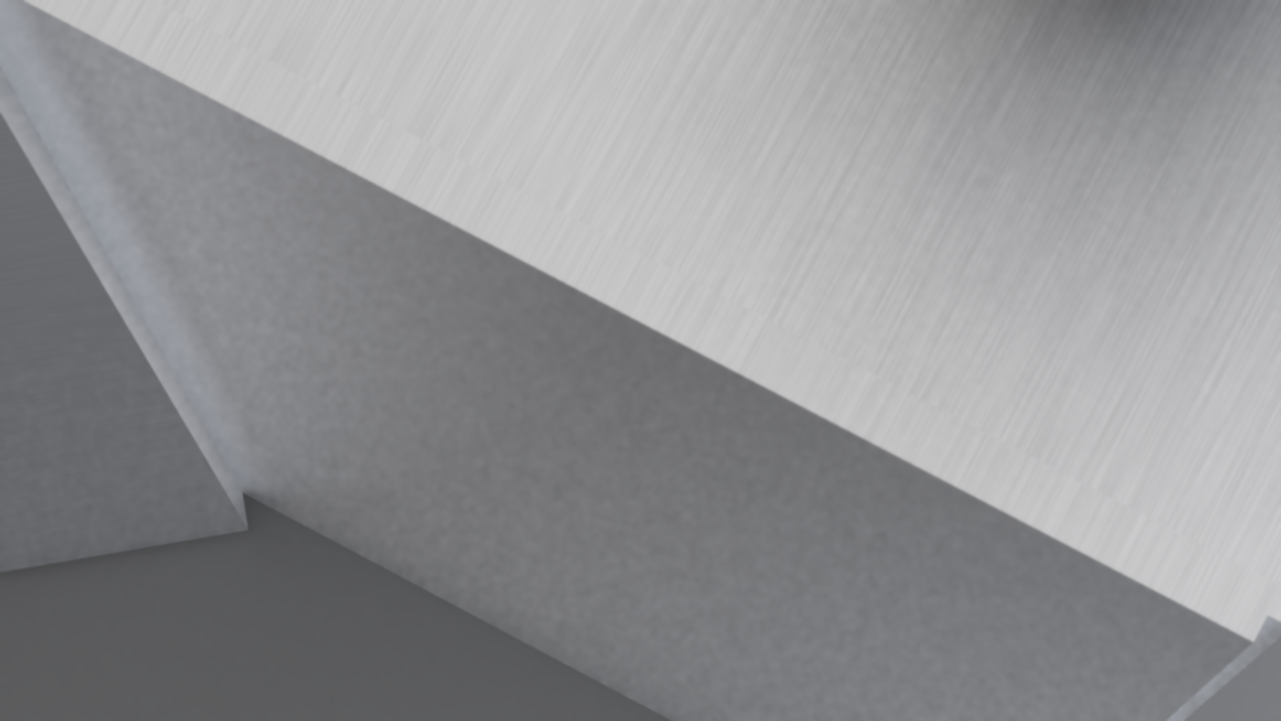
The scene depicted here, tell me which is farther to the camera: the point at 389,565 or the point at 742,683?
the point at 389,565

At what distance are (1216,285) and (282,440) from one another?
0.342 m

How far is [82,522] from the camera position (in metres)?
0.930

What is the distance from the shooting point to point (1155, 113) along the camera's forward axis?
0.551 meters

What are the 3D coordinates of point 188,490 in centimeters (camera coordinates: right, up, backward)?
(-10.1, -2.9, -91.4)

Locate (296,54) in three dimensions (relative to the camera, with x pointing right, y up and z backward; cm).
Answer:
(-4.6, 4.1, -55.2)

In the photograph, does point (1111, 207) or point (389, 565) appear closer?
point (1111, 207)

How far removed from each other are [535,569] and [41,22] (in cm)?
29.7

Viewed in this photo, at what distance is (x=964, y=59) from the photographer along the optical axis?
1.811ft

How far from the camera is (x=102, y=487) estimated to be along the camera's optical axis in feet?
2.929

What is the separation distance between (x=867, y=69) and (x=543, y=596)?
0.337m

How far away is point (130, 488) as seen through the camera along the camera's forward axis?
899mm

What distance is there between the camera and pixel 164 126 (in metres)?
0.587

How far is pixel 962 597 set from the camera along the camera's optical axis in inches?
24.22

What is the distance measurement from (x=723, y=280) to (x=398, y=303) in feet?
0.305

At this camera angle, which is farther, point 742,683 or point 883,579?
point 742,683

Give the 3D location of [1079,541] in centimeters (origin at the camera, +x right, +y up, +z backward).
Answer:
(5.7, -2.4, -53.9)

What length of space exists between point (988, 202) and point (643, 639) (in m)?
0.319

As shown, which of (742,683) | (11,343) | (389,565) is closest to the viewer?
(11,343)

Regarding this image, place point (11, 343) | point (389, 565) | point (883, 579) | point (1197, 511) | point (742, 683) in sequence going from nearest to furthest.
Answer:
point (1197, 511), point (883, 579), point (11, 343), point (742, 683), point (389, 565)

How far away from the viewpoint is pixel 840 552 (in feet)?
2.076

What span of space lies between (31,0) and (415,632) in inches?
17.24

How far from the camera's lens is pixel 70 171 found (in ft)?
2.187
